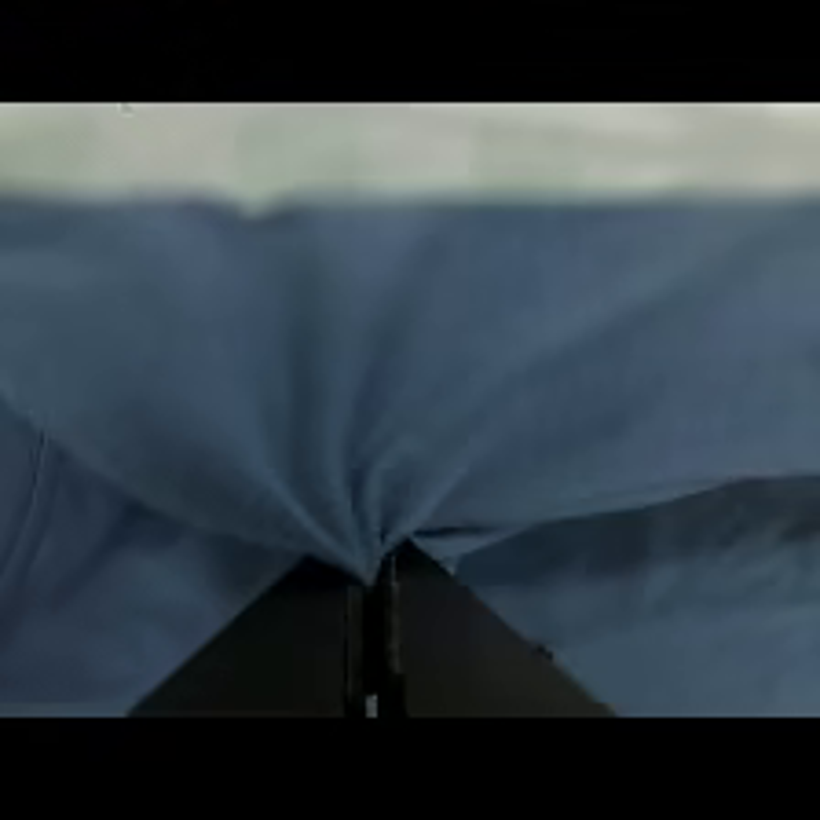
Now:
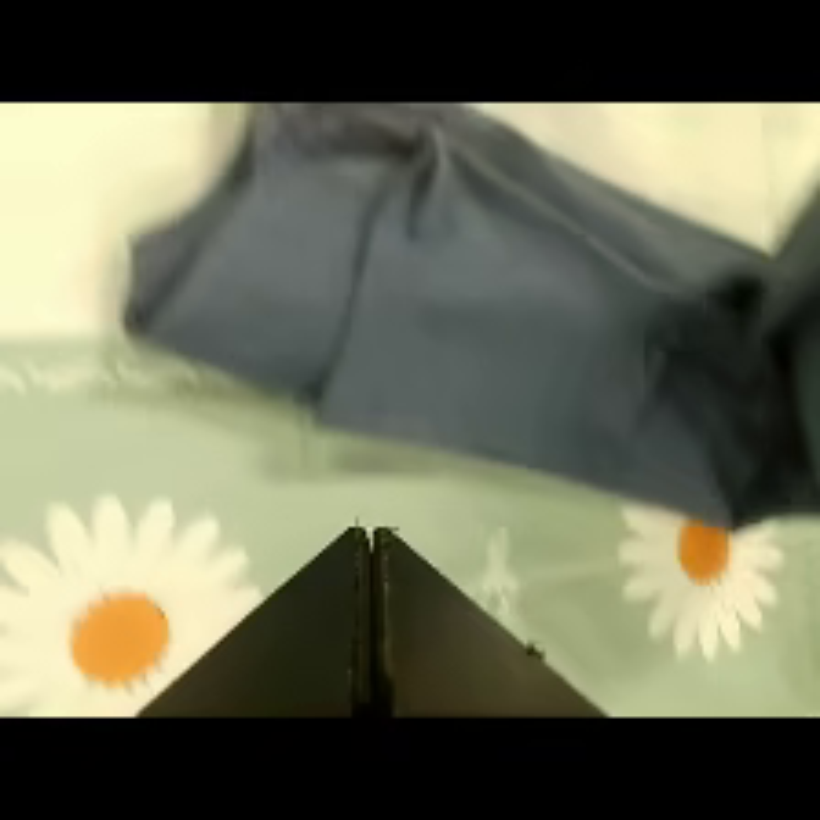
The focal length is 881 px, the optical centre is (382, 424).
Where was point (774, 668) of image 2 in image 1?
out of view
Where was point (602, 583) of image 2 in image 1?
out of view
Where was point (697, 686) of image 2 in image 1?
out of view
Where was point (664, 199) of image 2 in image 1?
out of view
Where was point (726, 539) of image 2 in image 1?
out of view
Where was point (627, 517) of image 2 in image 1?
out of view
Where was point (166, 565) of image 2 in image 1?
out of view
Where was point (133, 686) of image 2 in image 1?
out of view
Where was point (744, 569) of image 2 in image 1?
out of view
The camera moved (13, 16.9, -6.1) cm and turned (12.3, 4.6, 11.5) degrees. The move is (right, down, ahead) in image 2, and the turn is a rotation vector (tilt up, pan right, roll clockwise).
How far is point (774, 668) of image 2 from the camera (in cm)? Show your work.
Match in image 1: out of view, so can't triangulate
Depth: about 50.3 cm
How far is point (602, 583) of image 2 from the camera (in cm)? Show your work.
Match in image 1: out of view, so can't triangulate
Depth: about 45.5 cm
